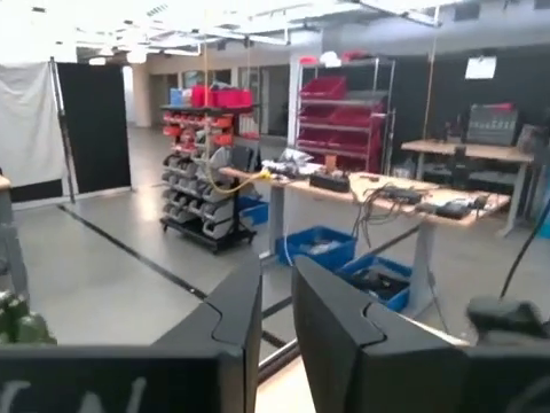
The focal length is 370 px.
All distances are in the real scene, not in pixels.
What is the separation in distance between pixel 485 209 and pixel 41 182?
4788 mm

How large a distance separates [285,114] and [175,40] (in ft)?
6.512

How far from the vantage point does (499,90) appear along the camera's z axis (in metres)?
4.490

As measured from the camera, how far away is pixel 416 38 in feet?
16.073

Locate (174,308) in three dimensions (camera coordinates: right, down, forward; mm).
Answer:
(-681, 687, 2456)

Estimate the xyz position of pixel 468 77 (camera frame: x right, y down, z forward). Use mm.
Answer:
(2301, -1544, 4633)

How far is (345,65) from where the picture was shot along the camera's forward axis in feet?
17.232

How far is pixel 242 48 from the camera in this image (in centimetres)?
560.0

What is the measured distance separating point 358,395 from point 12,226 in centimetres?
280.2

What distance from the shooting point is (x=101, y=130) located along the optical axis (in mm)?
4856

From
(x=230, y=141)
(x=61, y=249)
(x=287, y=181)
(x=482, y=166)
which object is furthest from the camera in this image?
(x=482, y=166)

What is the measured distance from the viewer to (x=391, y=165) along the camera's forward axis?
516.4 centimetres

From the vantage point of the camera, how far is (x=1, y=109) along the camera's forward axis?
13.377 feet

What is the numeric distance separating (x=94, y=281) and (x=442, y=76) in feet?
15.017

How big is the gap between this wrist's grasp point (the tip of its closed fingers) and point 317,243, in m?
3.295

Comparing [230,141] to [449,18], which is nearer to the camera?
[230,141]

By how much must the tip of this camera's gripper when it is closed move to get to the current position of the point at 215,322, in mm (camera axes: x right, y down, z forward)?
(-11, 1, -44)

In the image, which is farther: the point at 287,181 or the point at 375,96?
the point at 375,96

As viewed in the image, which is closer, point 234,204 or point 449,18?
point 234,204

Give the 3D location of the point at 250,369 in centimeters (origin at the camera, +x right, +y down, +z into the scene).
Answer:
(-0.5, 3.3, 7.4)

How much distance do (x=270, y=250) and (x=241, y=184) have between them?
711 mm

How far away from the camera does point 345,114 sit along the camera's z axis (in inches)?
206.79

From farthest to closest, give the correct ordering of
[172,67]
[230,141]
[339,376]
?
1. [172,67]
2. [230,141]
3. [339,376]

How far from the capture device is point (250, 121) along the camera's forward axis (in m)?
3.214

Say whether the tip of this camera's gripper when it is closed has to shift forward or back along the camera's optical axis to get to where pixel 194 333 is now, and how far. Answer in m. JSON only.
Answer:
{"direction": "back", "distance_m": 0.048}

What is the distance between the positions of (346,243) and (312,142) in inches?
104.99

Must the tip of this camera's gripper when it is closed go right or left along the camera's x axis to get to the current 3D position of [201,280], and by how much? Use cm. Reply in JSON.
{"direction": "left", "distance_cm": 57.9}
